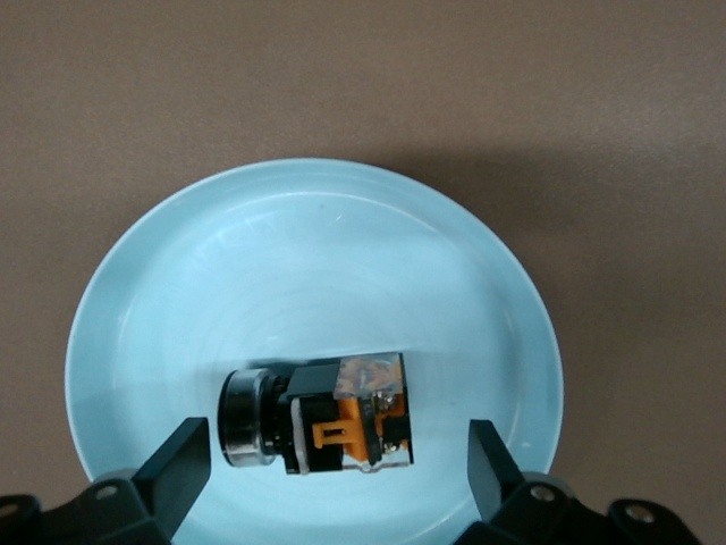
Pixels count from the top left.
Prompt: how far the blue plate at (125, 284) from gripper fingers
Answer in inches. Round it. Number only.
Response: 4

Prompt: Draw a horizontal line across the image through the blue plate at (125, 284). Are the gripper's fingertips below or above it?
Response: below

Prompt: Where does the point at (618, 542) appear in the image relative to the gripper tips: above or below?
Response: below

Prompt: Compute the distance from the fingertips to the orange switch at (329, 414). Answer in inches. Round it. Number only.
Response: 1

